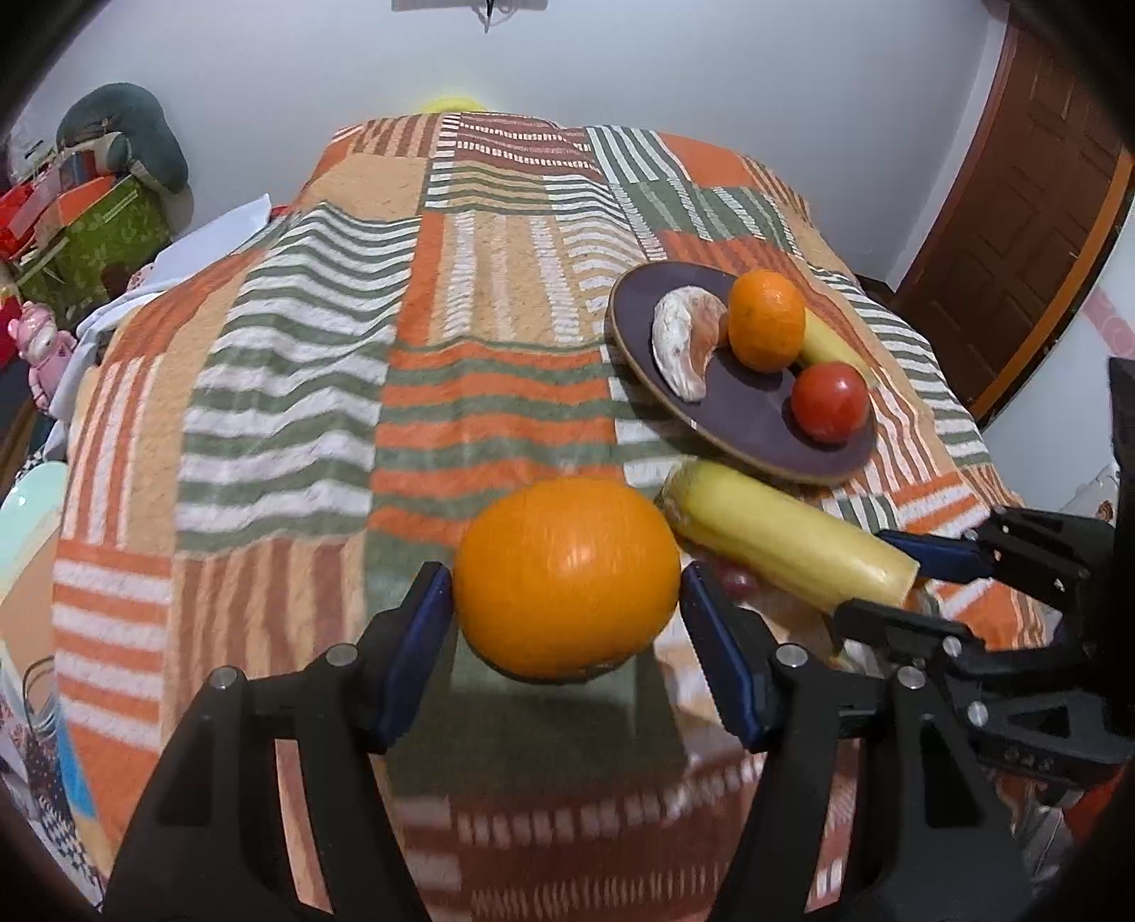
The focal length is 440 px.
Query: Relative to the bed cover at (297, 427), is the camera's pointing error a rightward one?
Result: yes
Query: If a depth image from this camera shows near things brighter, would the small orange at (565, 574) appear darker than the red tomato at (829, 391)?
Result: no
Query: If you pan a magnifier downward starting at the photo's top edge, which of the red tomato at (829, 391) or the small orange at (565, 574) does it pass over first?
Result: the red tomato
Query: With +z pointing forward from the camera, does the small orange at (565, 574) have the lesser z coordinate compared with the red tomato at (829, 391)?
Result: yes
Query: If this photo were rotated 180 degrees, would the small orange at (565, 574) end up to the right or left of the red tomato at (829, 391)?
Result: right
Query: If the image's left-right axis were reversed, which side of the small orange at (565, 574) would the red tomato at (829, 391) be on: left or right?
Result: left
